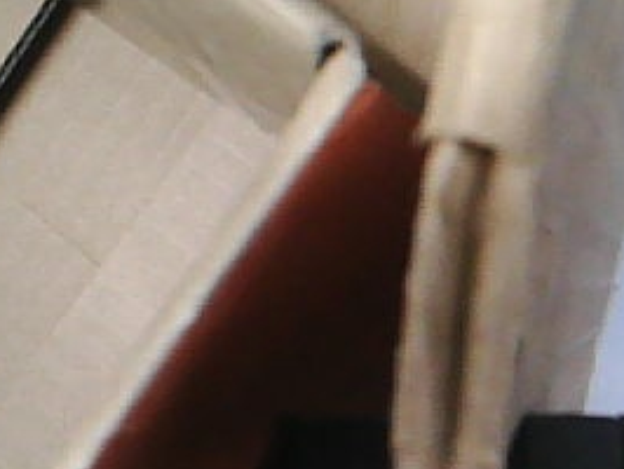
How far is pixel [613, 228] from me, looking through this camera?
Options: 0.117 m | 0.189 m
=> 0.189 m
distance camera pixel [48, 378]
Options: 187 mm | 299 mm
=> 299 mm
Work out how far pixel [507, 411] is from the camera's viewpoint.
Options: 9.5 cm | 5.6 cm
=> 9.5 cm
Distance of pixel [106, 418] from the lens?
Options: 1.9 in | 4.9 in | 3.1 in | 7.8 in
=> 4.9 in
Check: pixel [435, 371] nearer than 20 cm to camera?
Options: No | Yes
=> Yes
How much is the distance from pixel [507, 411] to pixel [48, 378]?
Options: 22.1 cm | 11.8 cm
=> 22.1 cm
